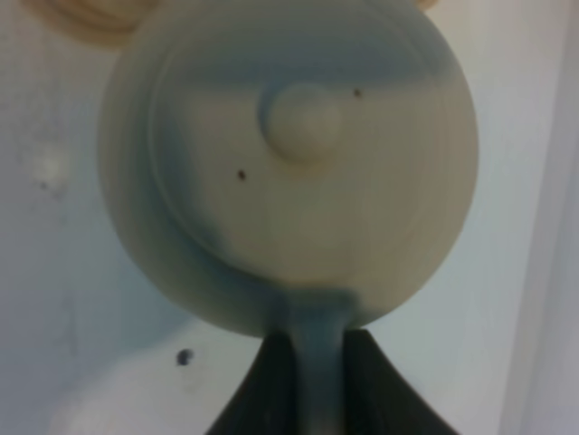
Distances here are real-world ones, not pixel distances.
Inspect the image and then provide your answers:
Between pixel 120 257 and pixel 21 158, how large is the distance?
51 mm

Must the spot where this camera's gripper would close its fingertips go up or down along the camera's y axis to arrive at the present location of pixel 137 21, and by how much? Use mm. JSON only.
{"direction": "up", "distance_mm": 94}

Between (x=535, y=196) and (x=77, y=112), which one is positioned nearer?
(x=77, y=112)

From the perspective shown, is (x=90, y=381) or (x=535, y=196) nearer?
(x=90, y=381)

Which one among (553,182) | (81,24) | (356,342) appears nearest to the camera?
(356,342)

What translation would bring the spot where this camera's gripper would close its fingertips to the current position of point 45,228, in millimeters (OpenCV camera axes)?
(-84, -26, 63)

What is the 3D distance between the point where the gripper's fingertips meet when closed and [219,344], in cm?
13.0

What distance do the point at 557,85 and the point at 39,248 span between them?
0.36m

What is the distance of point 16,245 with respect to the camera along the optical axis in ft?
0.58

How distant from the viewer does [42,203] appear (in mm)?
181

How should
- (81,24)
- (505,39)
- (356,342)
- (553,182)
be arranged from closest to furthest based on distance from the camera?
(356,342) < (81,24) < (505,39) < (553,182)

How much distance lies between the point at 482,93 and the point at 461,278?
0.12m

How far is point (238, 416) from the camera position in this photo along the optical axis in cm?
8.4

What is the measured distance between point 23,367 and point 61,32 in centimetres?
11.1

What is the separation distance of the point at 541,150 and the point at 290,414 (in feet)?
1.20

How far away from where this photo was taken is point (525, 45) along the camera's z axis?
0.35 m

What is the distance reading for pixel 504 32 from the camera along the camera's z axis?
0.34 m

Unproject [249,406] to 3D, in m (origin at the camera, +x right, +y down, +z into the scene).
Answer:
(-0.007, 0.029, 0.087)

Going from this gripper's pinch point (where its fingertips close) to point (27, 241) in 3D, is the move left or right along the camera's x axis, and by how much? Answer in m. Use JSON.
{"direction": "left", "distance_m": 0.088}

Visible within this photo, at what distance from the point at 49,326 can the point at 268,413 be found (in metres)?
0.14

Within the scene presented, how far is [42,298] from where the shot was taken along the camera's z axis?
188mm

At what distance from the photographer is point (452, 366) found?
15.65 inches

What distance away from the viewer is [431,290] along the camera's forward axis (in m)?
0.35

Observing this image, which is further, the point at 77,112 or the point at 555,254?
the point at 555,254

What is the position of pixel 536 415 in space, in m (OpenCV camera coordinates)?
(0.220, 0.176, 0.498)

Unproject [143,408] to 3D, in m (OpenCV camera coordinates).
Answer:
(-0.060, 0.077, 0.226)

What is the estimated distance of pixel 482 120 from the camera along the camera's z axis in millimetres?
347
